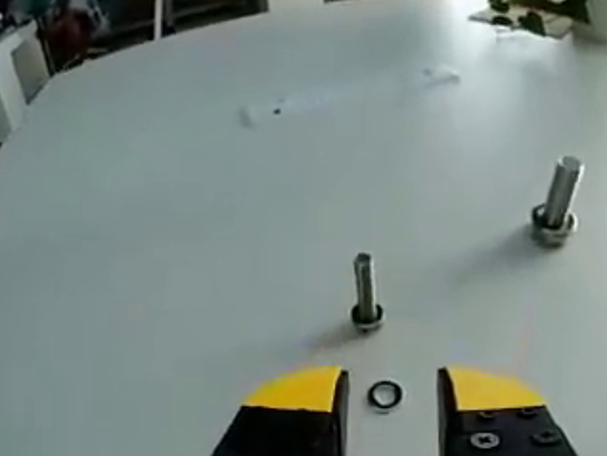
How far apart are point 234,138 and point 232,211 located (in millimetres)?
130

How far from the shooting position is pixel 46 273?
12.73 inches

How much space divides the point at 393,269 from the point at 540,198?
0.510 ft

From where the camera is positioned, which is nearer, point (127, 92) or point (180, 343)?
point (180, 343)

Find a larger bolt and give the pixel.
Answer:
(558, 198)

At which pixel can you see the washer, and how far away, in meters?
[385, 393], 0.212 meters

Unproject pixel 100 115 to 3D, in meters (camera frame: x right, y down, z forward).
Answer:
(-0.335, -0.166, 0.576)

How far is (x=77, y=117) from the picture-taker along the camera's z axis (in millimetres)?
592

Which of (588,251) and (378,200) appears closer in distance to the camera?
(588,251)

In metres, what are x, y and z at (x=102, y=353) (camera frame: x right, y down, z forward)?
(-0.147, 0.091, 0.255)

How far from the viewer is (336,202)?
344mm

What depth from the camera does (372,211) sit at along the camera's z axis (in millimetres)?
328

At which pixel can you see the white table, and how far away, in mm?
[167, 221], 354 mm

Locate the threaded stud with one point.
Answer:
[364, 290]

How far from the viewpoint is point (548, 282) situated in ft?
0.802

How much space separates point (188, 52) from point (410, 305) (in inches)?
28.44

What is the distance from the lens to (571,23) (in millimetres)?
642

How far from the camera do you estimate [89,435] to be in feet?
0.683

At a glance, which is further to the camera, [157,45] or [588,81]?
[157,45]

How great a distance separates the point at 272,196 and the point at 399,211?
0.371ft

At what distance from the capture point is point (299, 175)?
1.244 ft
